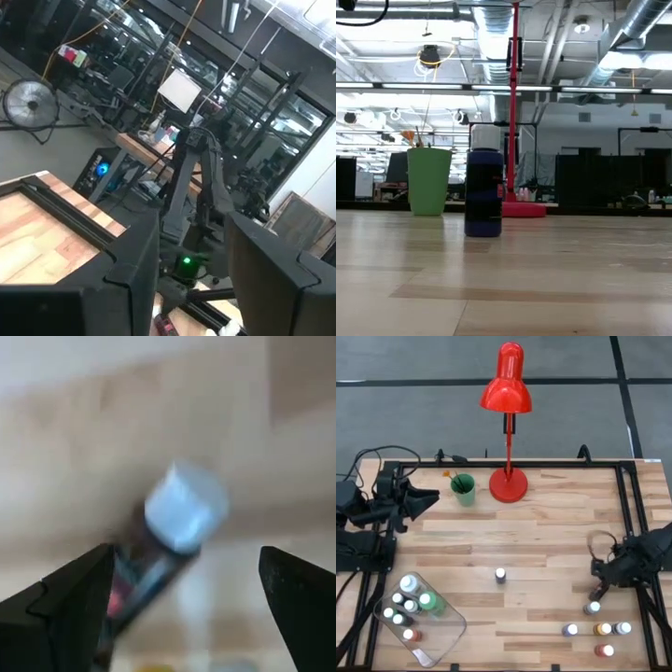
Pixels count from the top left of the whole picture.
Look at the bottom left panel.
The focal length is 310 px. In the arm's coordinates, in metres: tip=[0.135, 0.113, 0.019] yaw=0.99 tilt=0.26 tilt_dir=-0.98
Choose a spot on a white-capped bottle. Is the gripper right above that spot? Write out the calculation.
White-capped bottle: at (173, 527)
Where the gripper would land: (191, 543)
Error right in the picture ≈ -0.007 m
Error up in the picture ≈ 0.006 m
Picture right, in the arm's axes = (cos(yaw), sin(yaw)) = (cos(0.99), sin(0.99)) = (0.549, 0.836)
Picture up, in the arm's axes = (-sin(yaw), cos(yaw)) = (-0.836, 0.549)
Move = error right × picture right + error up × picture up = -0.007 × (0.549, 0.836) + 0.006 × (-0.836, 0.549) = (-0.009, -0.003) m
New position = tip + move = (0.135, 0.113) + (-0.009, -0.003) = (0.126, 0.110) m
Distance to move = √((-0.009)² + (-0.003)²) = 0.009 m
Lined up (within 0.02 m)? 0.009 < 0.02, so yes
